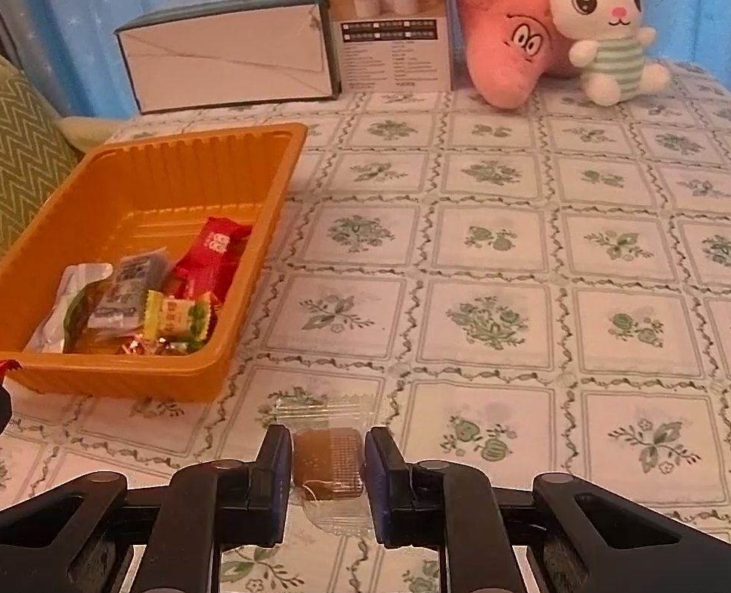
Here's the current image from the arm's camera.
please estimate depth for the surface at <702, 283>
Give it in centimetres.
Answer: 36.4 cm
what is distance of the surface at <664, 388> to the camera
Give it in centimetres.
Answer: 30.4 cm
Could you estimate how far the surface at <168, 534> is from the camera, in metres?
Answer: 0.069 m
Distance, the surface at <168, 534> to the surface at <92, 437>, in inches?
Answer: 11.6 in
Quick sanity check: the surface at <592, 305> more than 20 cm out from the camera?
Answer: yes
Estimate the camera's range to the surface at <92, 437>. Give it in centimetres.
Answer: 31.8 cm
